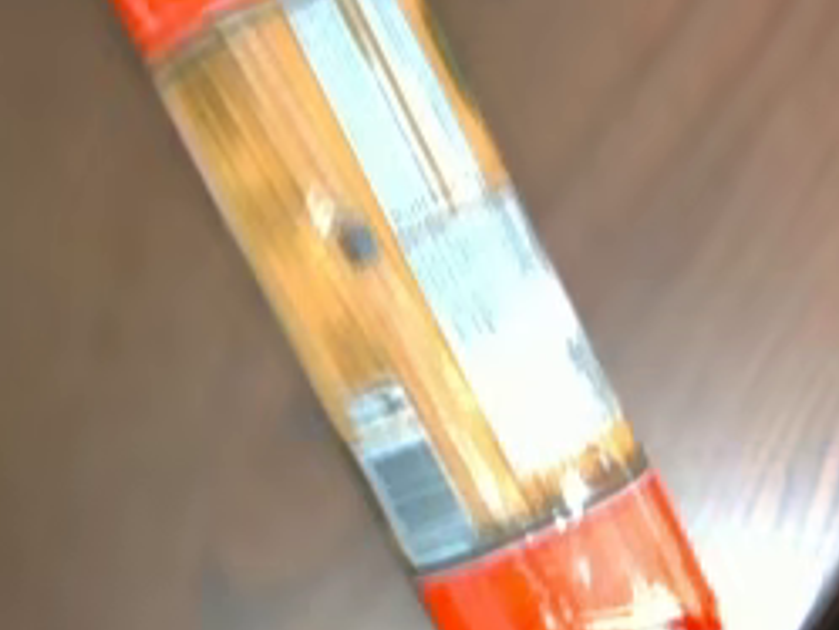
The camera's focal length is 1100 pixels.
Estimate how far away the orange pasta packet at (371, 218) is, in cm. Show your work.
True size ≈ 8.2 cm
Edge pixels: (260, 278), (495, 152)
Size in pixels = √((495 − 260)² + (278 − 152)²) = 267 px
Distance = focal length × true size ÷ size in pixels = 1100 × 8.2 ÷ 267 = 33.8 cm
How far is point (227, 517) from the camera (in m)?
0.377
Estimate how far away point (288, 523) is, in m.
0.377
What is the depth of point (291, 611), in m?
0.382
